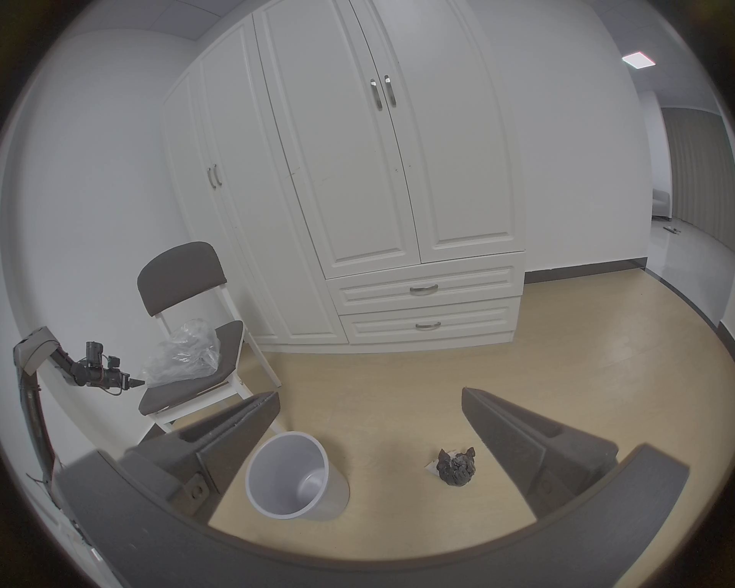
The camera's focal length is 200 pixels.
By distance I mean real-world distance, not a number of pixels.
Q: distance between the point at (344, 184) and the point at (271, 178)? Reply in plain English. Straight-line distance, the point at (344, 184) to the point at (271, 178): 302 mm.
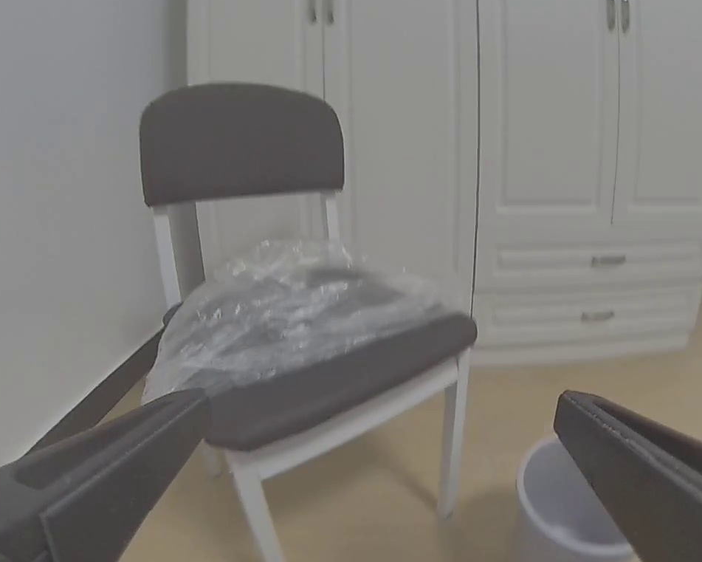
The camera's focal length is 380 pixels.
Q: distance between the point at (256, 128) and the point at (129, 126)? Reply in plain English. Straight-line distance, the point at (256, 128) to the point at (129, 126): 682 mm.
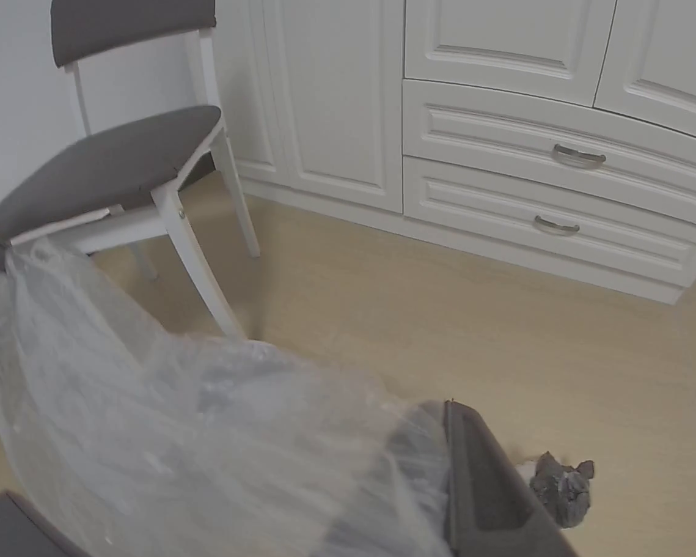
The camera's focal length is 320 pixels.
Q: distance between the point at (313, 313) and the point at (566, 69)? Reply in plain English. Straight-line distance, the point at (313, 313) to the point at (566, 69): 738 mm.
